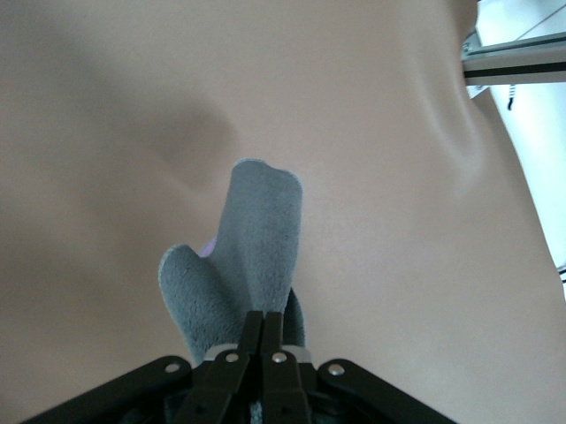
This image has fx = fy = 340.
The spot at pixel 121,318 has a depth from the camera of 47.3 cm.
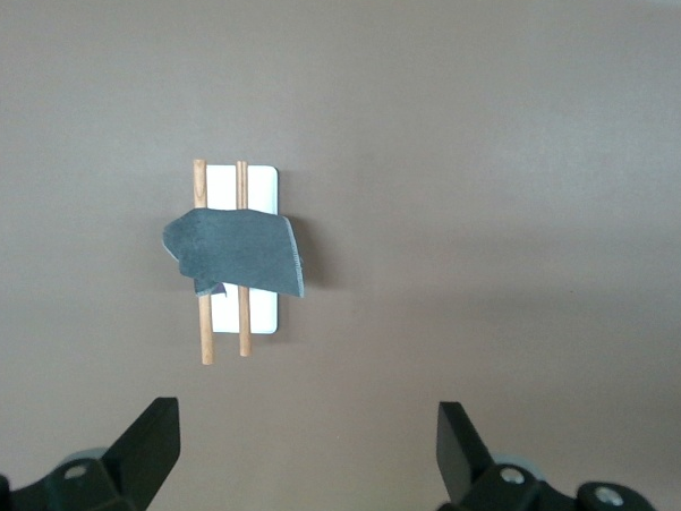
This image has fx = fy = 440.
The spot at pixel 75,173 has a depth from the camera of 62.4 cm.
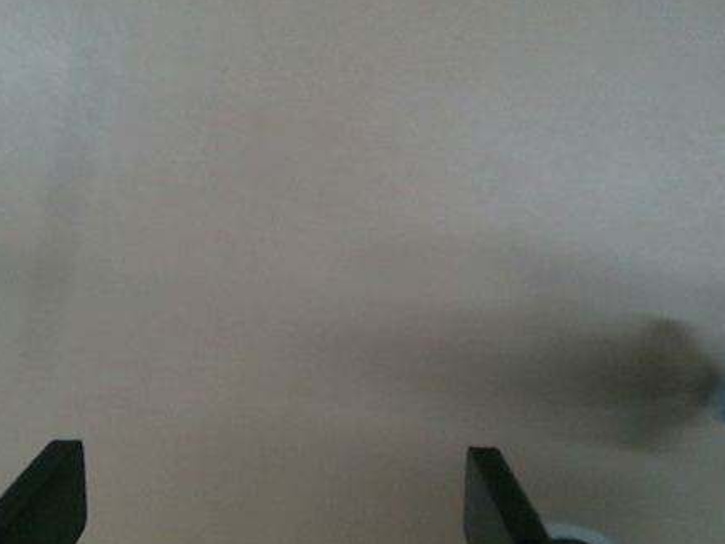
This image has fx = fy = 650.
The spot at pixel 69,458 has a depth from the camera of 13.9 cm.
